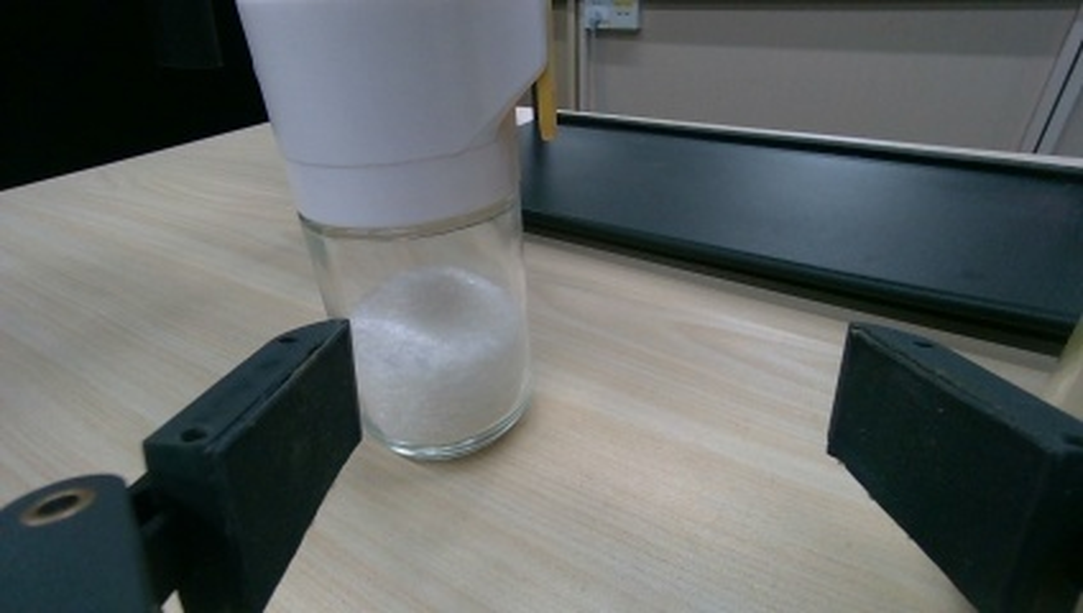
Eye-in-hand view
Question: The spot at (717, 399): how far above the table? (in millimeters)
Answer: Its height is 0 mm.

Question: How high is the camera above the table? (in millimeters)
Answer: It's 129 mm up.

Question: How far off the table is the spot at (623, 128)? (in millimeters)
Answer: It's 19 mm up.

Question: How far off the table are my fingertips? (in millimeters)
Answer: I'd estimate 66 mm.

